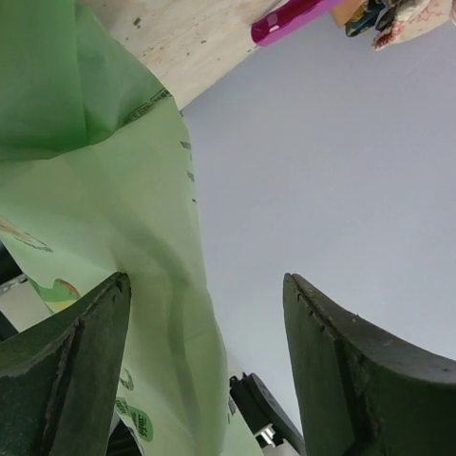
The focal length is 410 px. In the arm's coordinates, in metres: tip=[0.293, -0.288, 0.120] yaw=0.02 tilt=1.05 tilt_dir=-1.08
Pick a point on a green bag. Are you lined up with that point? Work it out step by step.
Green bag: at (64, 146)
Going straight down, the gripper lands at: (163, 229)
Error right in the picture ≈ -0.012 m
Error up in the picture ≈ -0.013 m (measured in the arm's xy plane; from this camera angle, the point appears above the landing spot)
Picture right, in the arm's axes = (cos(yaw), sin(yaw)) = (cos(0.02), sin(0.02)) = (1.000, 0.020)
Picture up, in the arm's axes = (-sin(yaw), cos(yaw)) = (-0.020, 1.000)
Move = error right × picture right + error up × picture up = -0.012 × (1.000, 0.020) + (-0.013) × (-0.020, 1.000) = (-0.012, -0.013) m
Goal = tip + move = (0.293, -0.288) + (-0.012, -0.013) = (0.281, -0.301) m
Distance to move = √((-0.012)² + (-0.013)²) = 0.018 m
Lined up (within 0.02 m)? 0.018 < 0.02, so yes
